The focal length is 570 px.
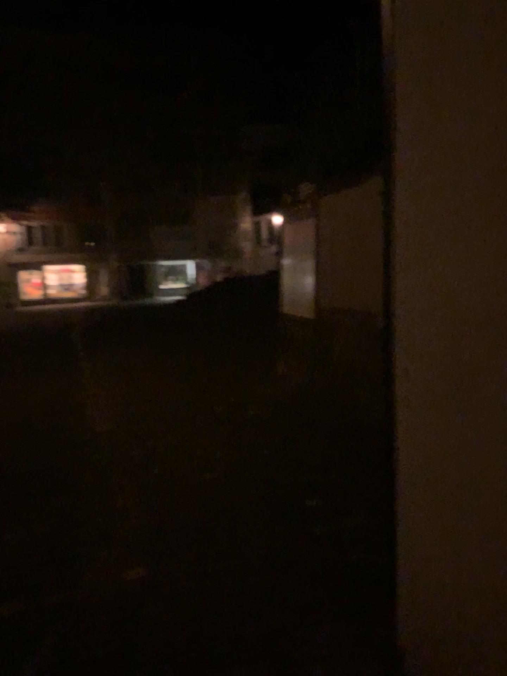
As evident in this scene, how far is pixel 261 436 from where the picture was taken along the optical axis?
476 centimetres

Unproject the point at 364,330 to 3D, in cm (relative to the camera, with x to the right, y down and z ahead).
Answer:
(91, 0, 460)

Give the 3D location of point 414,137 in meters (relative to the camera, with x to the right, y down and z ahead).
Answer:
(0.43, -0.51, 1.50)

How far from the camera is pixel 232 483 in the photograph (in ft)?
12.4

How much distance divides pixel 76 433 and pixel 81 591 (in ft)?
8.09

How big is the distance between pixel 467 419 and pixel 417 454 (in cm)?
28

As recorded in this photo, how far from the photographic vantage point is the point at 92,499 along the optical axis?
360 cm

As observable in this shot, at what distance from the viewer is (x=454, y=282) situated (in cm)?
138

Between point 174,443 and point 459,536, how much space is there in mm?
3401

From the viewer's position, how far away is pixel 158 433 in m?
4.89

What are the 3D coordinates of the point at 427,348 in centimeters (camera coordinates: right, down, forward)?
(46, 5, 151)

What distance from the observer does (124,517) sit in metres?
3.33

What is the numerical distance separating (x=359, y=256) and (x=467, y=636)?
3.60 meters

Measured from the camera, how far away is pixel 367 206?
4492 millimetres

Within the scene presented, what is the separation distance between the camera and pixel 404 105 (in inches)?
60.8

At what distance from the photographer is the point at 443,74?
4.45ft
